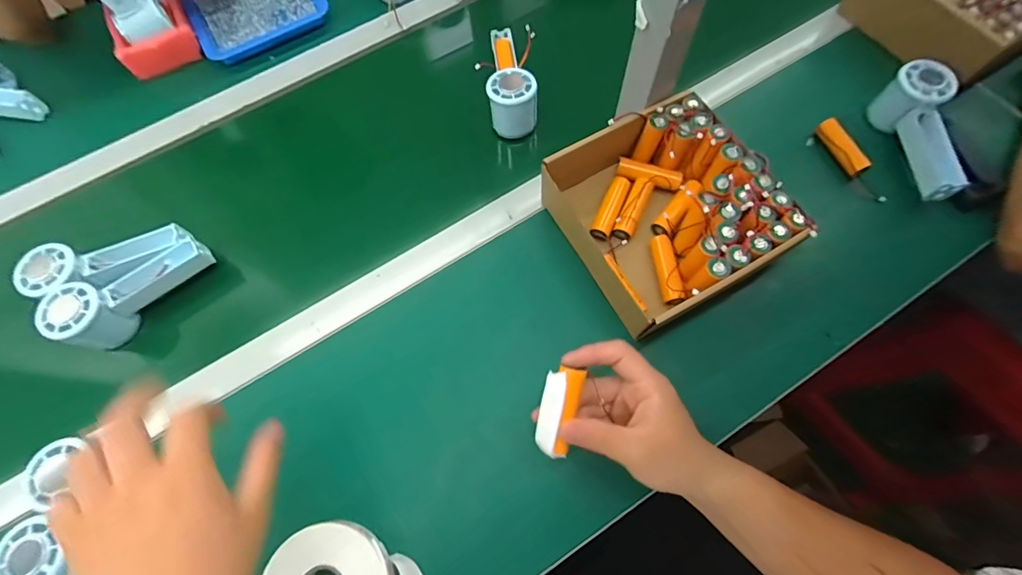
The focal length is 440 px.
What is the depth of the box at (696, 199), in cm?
44.8
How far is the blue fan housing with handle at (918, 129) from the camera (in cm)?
47.3
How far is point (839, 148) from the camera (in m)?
0.49
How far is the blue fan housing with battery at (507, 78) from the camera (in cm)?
53.8
